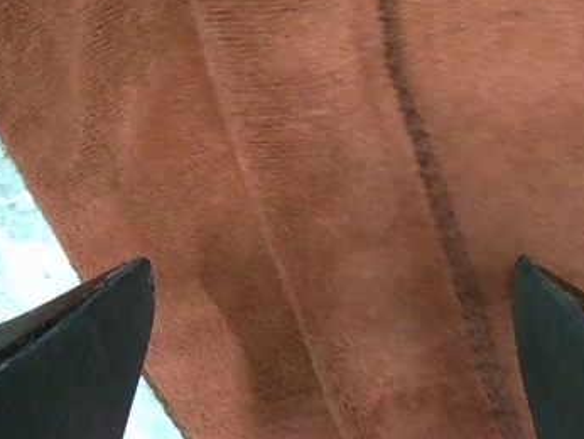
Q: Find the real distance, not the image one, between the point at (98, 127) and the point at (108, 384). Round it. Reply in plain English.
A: The distance is about 7 cm.
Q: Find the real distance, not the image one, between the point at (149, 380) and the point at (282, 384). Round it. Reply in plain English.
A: The distance is about 4 cm.
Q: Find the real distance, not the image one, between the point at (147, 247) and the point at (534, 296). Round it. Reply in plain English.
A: The distance is about 10 cm.
